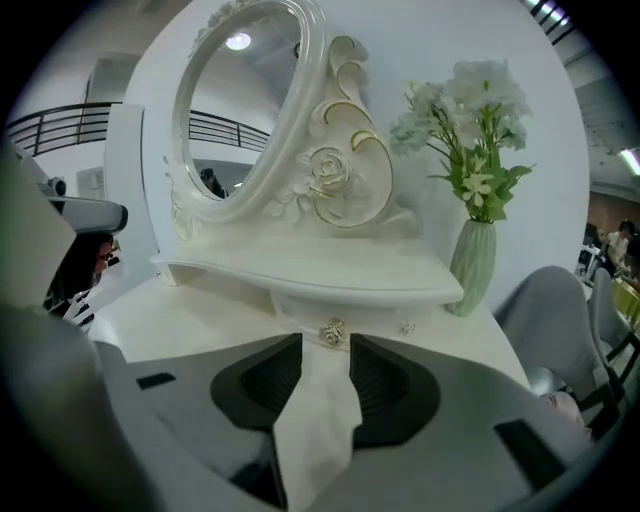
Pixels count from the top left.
Q1. Calculate the distance from the point at column 401, row 241 to the crystal knob @ column 332, row 333.
A1. 0.148 meters

Q2. How much distance separates the camera from the point at column 401, row 241?
A2. 0.194 meters

Q3. Work out how far the crystal knob @ column 332, row 333 is from the camera's viewpoint.
A3. 0.144 meters

